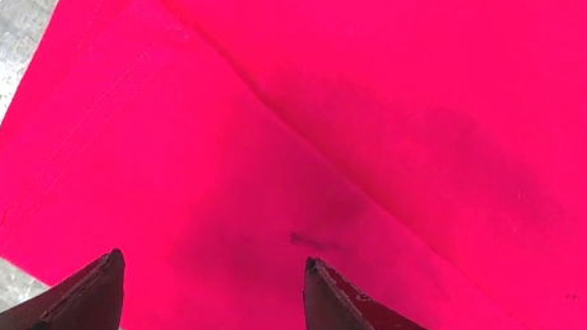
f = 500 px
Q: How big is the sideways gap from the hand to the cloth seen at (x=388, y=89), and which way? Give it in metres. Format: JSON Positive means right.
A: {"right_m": 0.065}
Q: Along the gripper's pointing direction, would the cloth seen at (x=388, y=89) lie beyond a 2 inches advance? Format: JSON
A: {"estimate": true}
